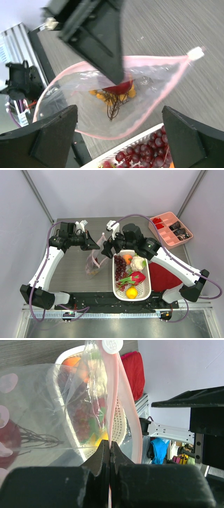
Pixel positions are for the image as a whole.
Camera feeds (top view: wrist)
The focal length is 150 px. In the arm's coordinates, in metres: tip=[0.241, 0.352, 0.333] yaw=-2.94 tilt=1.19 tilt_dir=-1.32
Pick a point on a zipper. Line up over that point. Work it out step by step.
Zipper: pixel (156, 57)
Going straight down, the gripper lands at: (131, 128)
Gap right in the image: about 0.042 m
Gap up in the image: about 0.065 m
Image right, in the arm's axes = (cos(yaw), sin(yaw)) = (cos(-2.94), sin(-2.94)) = (-0.980, -0.200)
Image up, in the arm's axes = (-sin(yaw), cos(yaw)) = (0.200, -0.980)
Move = gap right * image right + gap up * image up = 0.042 * (-0.980, -0.200) + 0.065 * (0.200, -0.980) = (-0.028, -0.072) m
Target = tip + move = (0.241, 0.352) + (-0.028, -0.072) = (0.213, 0.280) m
Distance to move = sqrt((-0.028)^2 + (-0.072)^2) = 0.077 m
Lined up already (within 0.02 m)? 0.077 >= 0.02, so no
